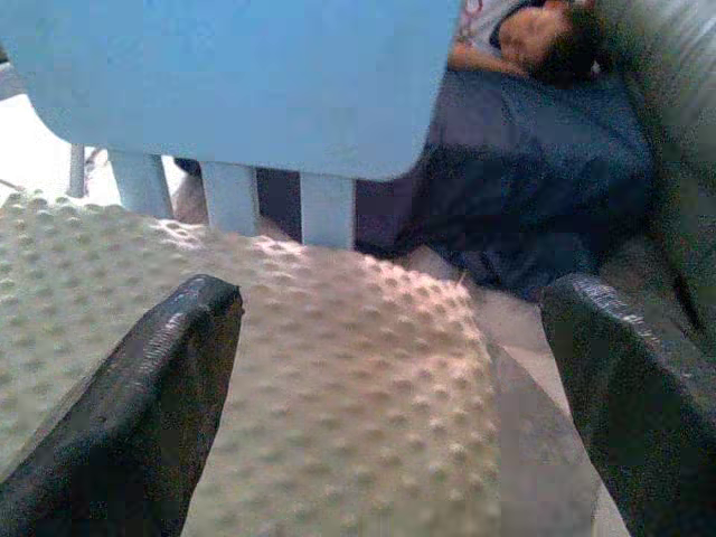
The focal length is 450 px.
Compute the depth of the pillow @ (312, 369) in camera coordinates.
28.6 cm

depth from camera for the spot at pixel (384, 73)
30.3 cm

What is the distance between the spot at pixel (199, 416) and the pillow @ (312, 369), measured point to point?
21.0 cm

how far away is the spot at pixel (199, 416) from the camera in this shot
7.9 cm

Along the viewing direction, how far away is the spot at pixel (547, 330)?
10.2 cm

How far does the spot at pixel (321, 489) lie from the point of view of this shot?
24.4 cm

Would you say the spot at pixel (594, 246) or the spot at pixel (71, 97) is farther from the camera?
The spot at pixel (594, 246)

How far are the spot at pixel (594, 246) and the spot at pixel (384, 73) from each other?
68.7 cm

